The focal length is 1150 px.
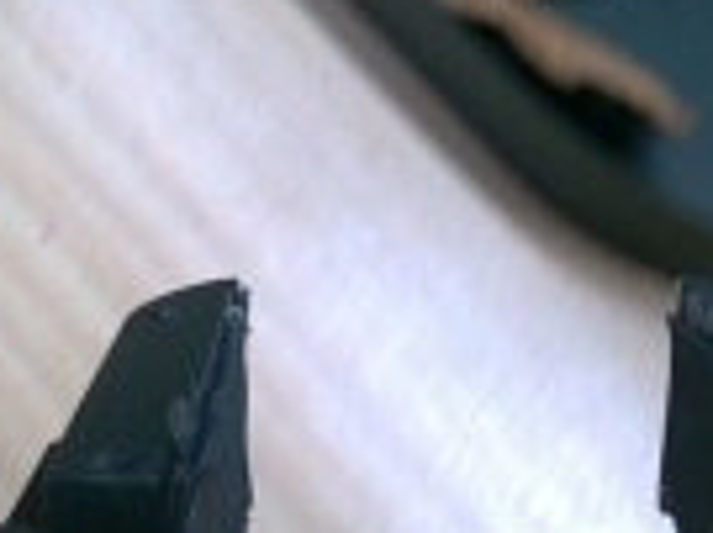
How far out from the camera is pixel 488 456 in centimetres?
20.1

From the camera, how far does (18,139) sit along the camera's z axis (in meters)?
0.22

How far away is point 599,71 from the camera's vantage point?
0.721ft

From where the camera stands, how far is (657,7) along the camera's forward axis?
23.0 cm

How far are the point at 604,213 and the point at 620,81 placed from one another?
0.03 metres

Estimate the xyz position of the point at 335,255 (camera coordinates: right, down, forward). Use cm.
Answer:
(-0.4, -0.2, 21.2)

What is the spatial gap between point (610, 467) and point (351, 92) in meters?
0.09

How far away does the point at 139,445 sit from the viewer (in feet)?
0.24

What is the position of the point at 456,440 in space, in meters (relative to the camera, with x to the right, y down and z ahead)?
(0.018, 0.031, 0.201)

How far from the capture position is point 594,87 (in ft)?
0.72

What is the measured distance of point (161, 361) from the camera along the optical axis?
0.09 metres

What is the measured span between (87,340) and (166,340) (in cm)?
11.8

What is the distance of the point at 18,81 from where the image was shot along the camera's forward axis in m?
0.22

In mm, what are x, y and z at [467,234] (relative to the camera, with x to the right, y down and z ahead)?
(21, -6, 214)

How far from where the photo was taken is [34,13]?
227mm
